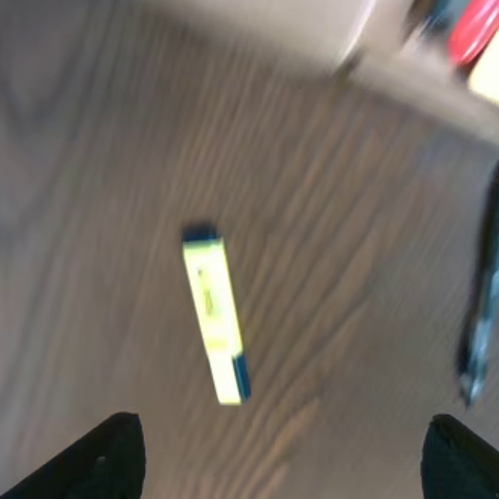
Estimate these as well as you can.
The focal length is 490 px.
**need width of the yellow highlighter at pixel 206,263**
2.5 cm

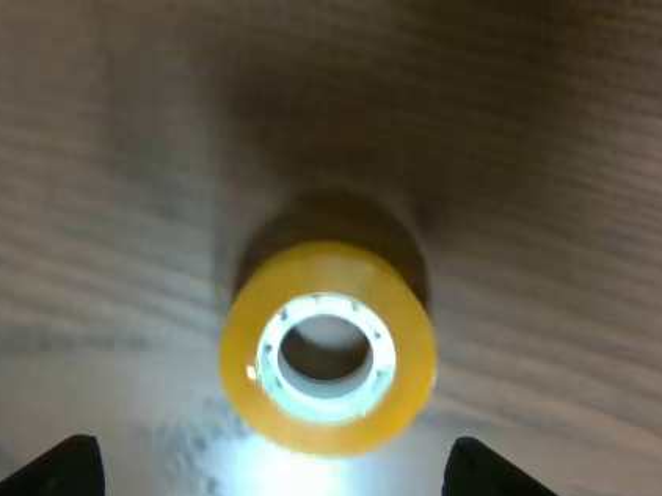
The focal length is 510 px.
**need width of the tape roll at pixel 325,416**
5.4 cm

